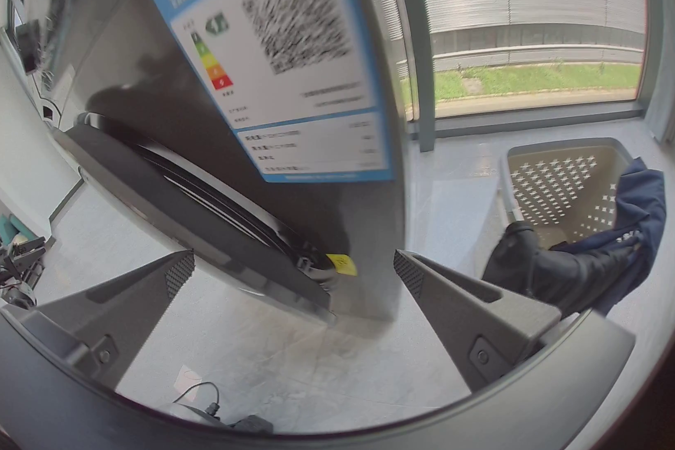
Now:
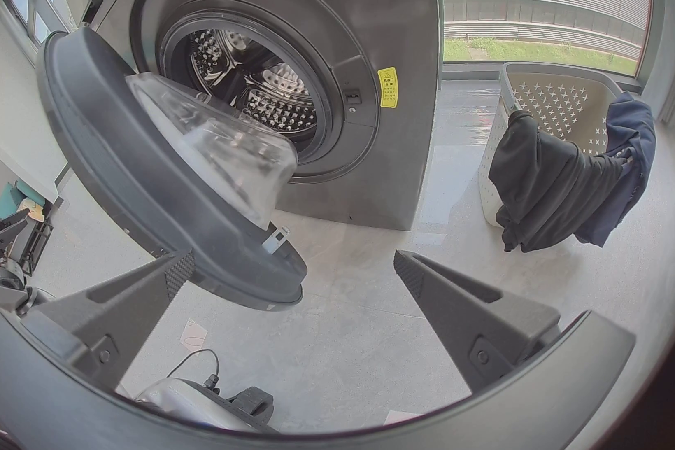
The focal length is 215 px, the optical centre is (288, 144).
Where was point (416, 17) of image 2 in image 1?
[371, 226]
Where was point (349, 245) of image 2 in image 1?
[332, 334]
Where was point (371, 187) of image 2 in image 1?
[345, 302]
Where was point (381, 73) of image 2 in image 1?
[332, 256]
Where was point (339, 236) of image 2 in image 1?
[322, 323]
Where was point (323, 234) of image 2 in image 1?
[306, 320]
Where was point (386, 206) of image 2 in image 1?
[365, 310]
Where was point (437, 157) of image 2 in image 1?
[430, 233]
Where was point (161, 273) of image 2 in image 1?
on the gripper
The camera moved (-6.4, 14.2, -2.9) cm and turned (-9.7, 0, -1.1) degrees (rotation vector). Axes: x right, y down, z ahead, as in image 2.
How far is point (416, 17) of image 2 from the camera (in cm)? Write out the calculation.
In image 1: (371, 226)
Lens distortion: too large to triangulate
Estimated depth ≈ 15.5 cm
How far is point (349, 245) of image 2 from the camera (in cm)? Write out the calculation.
In image 1: (332, 334)
Lens distortion: too large to triangulate
Estimated depth ≈ 57.0 cm
